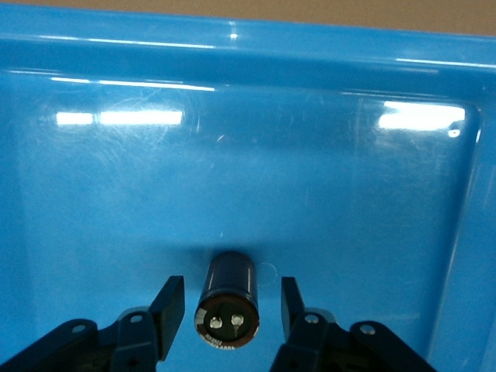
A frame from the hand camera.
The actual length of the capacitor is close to 5.2 centimetres.
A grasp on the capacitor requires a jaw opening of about 2.7 centimetres.
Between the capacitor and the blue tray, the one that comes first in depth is the capacitor.
